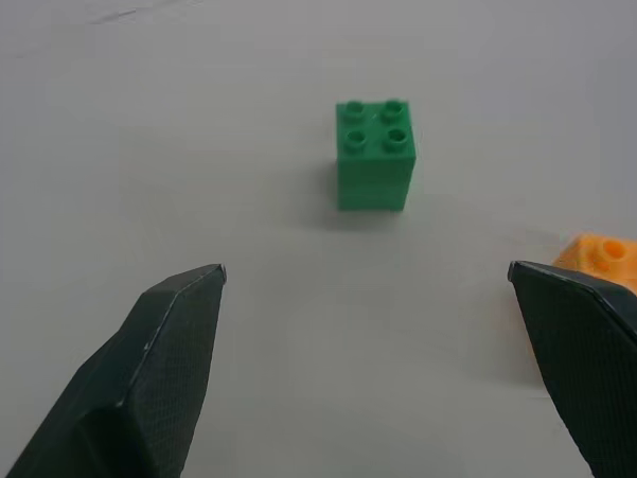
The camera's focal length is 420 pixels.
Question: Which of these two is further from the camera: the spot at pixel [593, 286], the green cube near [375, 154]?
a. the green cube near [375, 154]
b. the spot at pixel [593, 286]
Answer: a. the green cube near [375, 154]

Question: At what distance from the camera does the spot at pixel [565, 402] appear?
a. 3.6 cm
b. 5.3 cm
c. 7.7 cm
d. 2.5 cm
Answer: c. 7.7 cm

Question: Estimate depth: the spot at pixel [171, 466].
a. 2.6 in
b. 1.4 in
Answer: a. 2.6 in

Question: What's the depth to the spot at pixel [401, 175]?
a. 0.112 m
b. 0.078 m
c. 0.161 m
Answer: c. 0.161 m

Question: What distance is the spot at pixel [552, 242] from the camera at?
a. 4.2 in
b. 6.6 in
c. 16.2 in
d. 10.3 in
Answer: b. 6.6 in

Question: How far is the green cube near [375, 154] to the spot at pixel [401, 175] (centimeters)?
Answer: 1.4 cm

